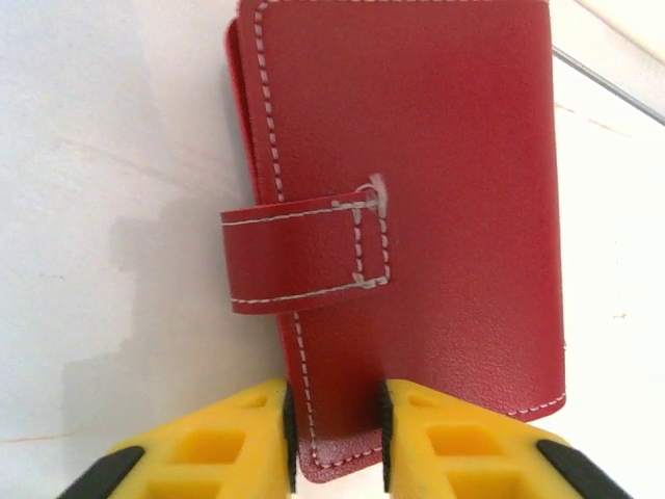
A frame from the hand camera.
Is the surface at (421, 449) less than 6 inches out from the lens?
Answer: Yep.
What's the camera's distance to the red case at pixel (416, 156)?
Answer: Approx. 3.5 inches.
Estimate, in the real 3D scene, the distance from the red case at pixel (416, 156) to the surface at (238, 167).
Answer: Approx. 1.6 inches.
Quick one: depth of the surface at (238, 167)?
Answer: Approx. 3.7 inches.
The surface at (210, 269) — depth?
Answer: Approx. 3.6 inches.
I want to know how far the surface at (135, 360) is from the camera.
Answer: Approx. 3.5 inches.
Find the depth of the surface at (261, 357).
Answer: Approx. 3.8 inches.
